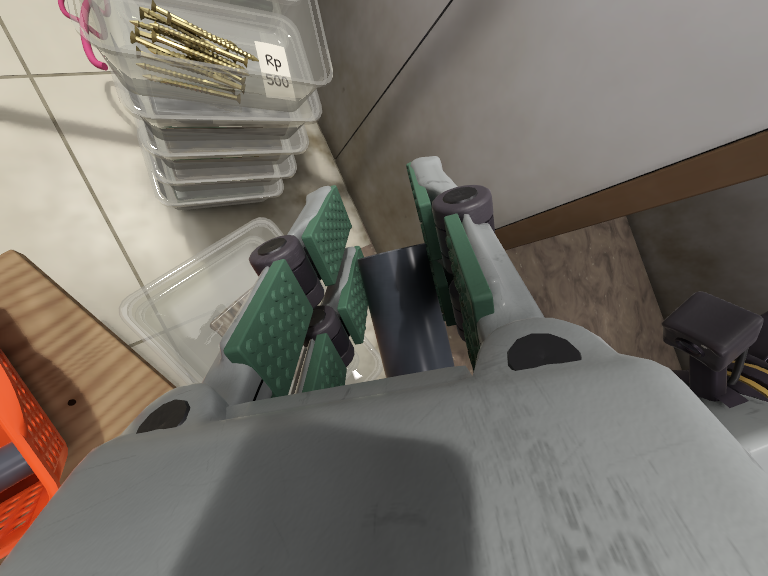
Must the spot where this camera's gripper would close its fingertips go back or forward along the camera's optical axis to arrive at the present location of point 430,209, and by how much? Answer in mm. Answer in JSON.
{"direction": "back", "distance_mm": 39}

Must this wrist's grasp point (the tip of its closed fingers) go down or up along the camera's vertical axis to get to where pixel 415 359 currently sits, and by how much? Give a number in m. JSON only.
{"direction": "down", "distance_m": 0.046}

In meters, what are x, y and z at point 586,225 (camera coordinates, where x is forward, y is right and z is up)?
(0.326, 0.213, 0.066)

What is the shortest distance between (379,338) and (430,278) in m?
0.03

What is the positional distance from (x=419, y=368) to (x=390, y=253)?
0.05 meters

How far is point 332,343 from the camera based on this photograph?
107mm

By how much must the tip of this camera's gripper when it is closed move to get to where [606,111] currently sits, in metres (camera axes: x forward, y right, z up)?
(0.151, 0.199, 0.142)

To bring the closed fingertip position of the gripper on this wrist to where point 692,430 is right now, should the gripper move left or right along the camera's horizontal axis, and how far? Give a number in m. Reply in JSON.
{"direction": "right", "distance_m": 0.025}

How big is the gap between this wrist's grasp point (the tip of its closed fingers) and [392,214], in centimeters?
46.6

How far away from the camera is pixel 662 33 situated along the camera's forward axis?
0.771 ft

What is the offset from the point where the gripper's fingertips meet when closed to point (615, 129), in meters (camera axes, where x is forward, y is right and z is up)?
(0.151, 0.207, 0.126)

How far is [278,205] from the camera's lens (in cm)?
58.4

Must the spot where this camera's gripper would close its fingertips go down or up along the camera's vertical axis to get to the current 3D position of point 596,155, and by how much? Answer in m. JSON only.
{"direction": "up", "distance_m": 0.110}

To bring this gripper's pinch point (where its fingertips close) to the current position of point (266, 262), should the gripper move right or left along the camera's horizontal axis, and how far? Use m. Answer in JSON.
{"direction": "left", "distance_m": 0.034}

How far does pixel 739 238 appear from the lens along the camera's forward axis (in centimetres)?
107.8

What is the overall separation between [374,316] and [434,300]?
2.7cm

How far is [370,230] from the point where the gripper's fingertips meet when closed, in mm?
541

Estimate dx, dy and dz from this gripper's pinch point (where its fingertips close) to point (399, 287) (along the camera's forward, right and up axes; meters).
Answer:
(-0.003, 0.005, -0.017)

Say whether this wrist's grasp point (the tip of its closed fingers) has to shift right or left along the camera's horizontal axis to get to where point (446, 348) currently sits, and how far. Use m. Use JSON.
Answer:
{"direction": "right", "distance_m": 0.026}

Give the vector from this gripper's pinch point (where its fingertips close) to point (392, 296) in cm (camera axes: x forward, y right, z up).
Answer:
(-0.3, 0.2, -2.1)
